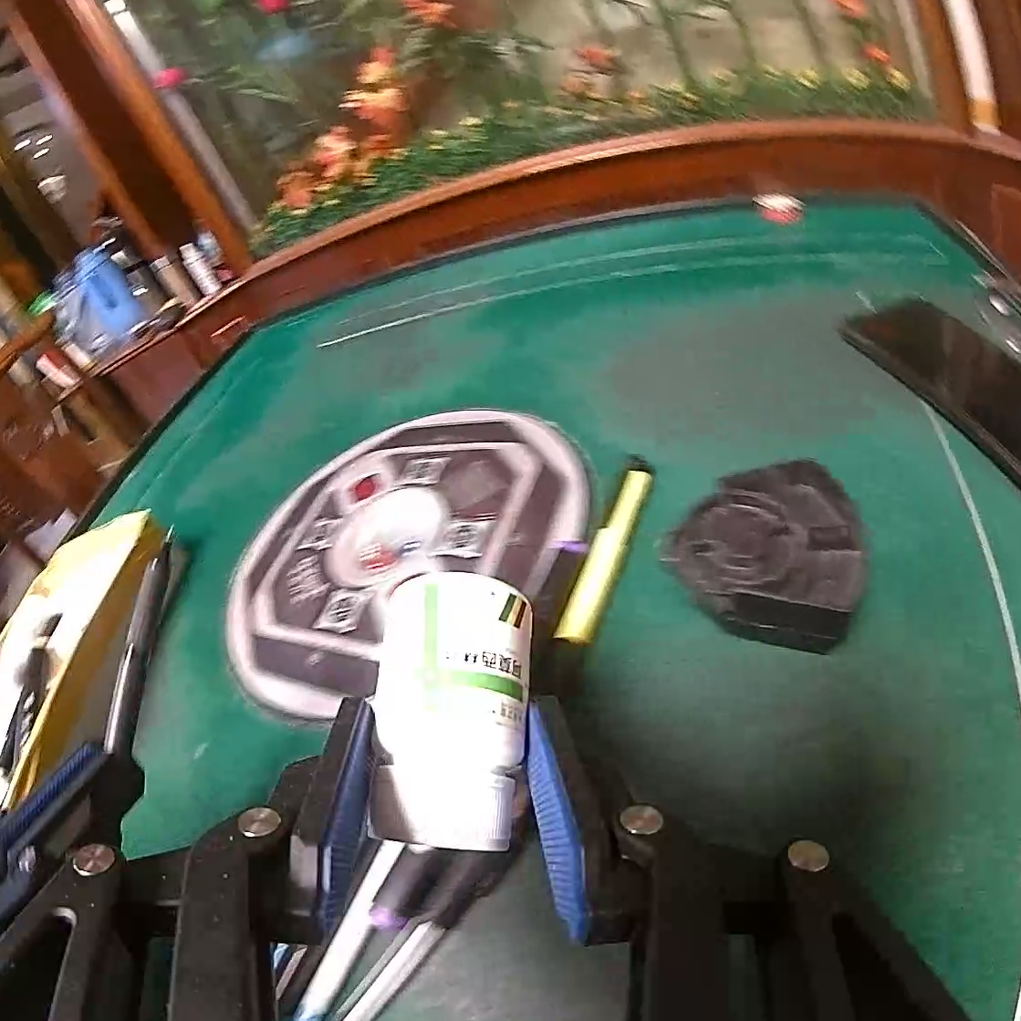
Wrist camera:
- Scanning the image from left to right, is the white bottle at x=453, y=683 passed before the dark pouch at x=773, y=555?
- Yes
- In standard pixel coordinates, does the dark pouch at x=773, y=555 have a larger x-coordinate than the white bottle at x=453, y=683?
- Yes
